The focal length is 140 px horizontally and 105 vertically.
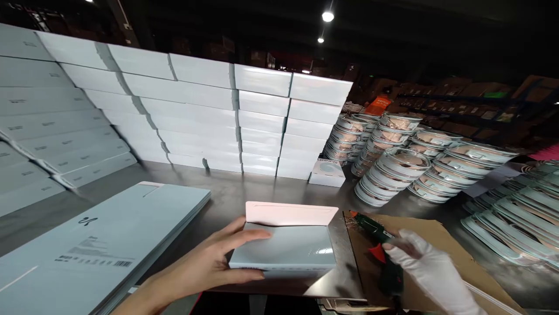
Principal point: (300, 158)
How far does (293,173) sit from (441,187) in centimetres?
60.4

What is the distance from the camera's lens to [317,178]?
566 mm

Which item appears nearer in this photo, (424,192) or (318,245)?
(318,245)

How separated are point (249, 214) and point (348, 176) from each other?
2.178ft

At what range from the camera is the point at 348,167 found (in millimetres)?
805

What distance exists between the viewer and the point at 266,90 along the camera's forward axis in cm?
35.3

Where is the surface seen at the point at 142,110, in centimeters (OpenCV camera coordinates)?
(-47.3, -19.1, 41.6)

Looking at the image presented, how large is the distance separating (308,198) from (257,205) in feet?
1.597

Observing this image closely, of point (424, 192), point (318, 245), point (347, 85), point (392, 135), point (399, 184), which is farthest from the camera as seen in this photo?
point (424, 192)

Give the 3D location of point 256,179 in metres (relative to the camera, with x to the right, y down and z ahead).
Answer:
(-0.197, 0.122, 0.621)

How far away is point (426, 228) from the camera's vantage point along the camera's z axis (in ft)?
1.416

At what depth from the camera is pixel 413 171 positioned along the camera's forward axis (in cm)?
38.9

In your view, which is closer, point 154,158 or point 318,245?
point 318,245

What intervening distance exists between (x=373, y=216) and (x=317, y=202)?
0.251 metres

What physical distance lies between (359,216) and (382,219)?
0.112 m

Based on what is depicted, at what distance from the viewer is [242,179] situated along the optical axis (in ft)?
2.054

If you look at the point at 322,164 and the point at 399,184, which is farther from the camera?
the point at 322,164

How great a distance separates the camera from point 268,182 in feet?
2.055

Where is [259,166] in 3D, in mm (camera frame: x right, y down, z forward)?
(-170, 46, 579)

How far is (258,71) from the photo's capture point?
32.6 centimetres

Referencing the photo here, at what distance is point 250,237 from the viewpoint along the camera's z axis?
19.5 cm

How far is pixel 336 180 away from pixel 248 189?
16.36 inches

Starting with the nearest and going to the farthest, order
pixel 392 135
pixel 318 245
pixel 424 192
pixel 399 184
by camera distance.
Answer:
pixel 318 245
pixel 399 184
pixel 392 135
pixel 424 192
